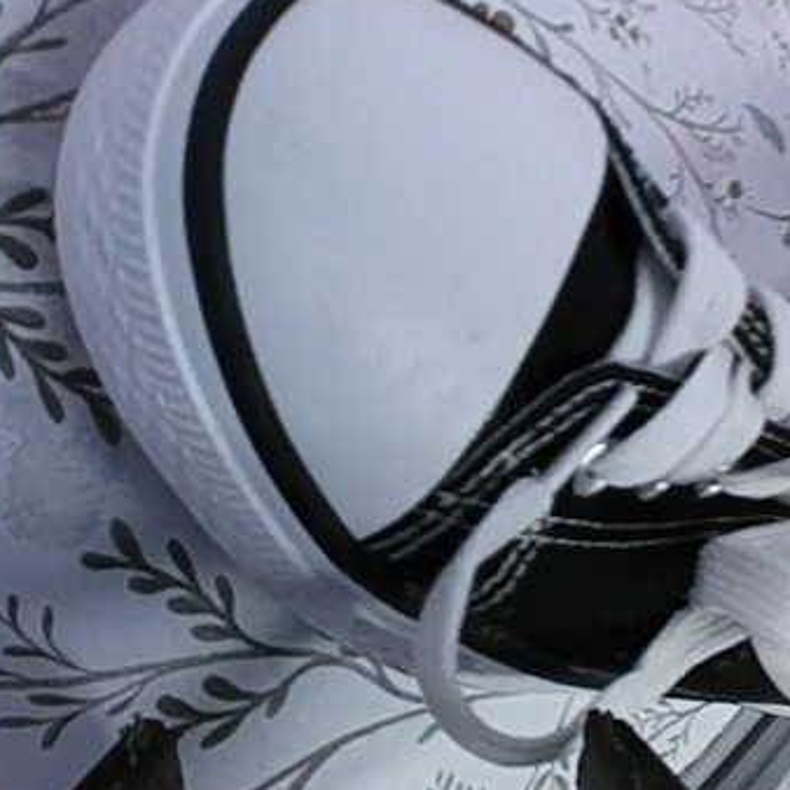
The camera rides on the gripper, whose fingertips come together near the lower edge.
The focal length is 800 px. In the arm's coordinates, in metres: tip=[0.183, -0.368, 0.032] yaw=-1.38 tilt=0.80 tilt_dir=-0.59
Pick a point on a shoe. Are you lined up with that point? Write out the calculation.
Shoe: at (470, 396)
Going straight down, the gripper lands at: (274, 698)
Gap right in the picture ≈ 0.004 m
Gap up in the picture ≈ 0.047 m
Picture right, in the arm's axes = (cos(yaw), sin(yaw)) = (cos(-1.38), sin(-1.38)) = (0.190, -0.982)
Picture up, in the arm's axes = (-sin(yaw), cos(yaw)) = (0.982, 0.190)
Move = gap right × picture right + gap up × picture up = 0.004 × (0.190, -0.982) + 0.047 × (0.982, 0.190) = (0.047, 0.005) m
Target = tip + move = (0.183, -0.368) + (0.047, 0.005) = (0.230, -0.363) m
Distance to move = √(0.047² + 0.005²) = 0.047 m
Lined up (within 0.02 m)? 0.047 ≥ 0.02, so no
